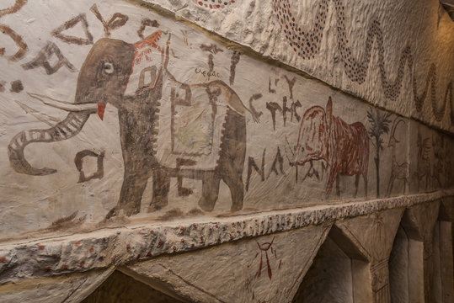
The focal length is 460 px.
width of the elephant painting = 2.3 feet
the elephant painting distance from viewpoint = 4.8 feet
